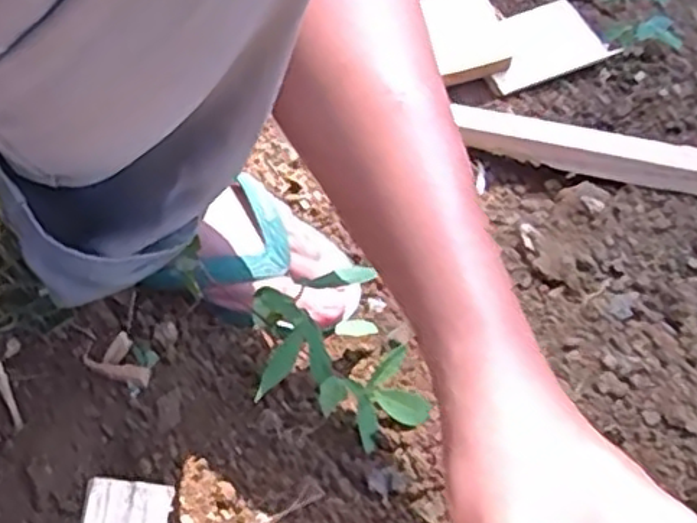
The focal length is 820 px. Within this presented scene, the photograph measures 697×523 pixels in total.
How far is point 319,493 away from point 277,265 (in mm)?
160

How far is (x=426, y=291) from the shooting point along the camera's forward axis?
327 millimetres

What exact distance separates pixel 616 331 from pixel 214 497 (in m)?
0.243

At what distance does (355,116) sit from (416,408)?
0.597 ft

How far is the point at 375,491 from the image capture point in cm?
42.9

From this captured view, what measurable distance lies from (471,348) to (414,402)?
0.142 meters

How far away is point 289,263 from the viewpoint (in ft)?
1.778

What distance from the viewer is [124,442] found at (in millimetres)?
475

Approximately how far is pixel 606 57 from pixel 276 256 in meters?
0.358

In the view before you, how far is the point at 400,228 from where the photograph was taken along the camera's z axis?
0.330 metres

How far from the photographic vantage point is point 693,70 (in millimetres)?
700

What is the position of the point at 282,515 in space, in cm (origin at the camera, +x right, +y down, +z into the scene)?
(-3.6, 12.9, 43.5)

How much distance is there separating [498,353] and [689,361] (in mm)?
198

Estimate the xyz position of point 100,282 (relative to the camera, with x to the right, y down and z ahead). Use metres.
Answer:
(-0.127, 0.010, 0.409)

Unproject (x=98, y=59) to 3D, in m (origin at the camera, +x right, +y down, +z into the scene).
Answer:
(-0.061, -0.049, 0.191)

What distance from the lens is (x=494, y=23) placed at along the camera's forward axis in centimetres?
70.4

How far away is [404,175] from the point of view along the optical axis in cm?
32.6

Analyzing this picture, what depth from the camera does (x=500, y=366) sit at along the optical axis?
1.017 feet
